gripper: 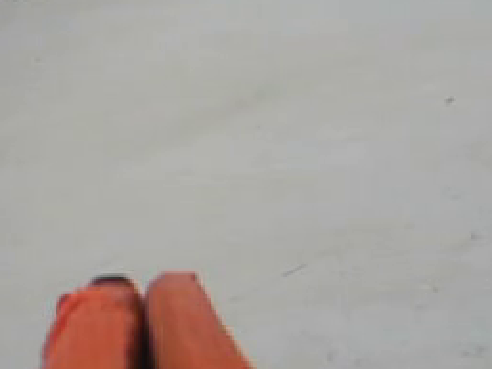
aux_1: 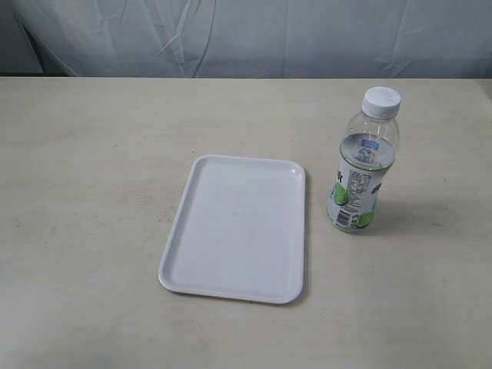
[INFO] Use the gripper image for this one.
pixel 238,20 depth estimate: 620 millimeters
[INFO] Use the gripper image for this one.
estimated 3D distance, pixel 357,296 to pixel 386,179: 80 millimeters
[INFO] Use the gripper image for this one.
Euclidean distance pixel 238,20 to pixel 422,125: 181 millimeters
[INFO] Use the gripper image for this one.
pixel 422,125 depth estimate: 485 millimeters
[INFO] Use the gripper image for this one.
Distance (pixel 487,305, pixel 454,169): 87 millimeters
